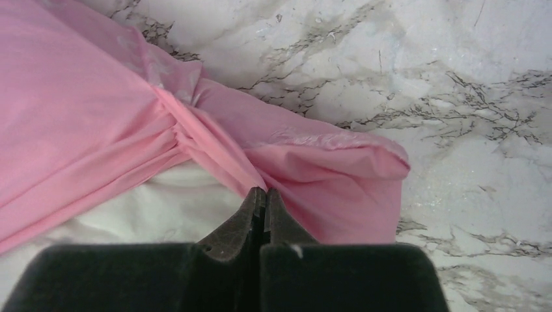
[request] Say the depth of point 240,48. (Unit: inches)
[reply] 12.2 inches
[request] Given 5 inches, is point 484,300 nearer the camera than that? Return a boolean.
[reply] False
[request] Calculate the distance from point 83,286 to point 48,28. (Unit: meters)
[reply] 0.246 meters
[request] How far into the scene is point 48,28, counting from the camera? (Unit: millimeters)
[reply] 200 millimeters
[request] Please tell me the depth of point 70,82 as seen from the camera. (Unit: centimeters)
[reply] 19.1 centimeters
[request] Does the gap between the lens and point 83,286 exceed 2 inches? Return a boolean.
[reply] False
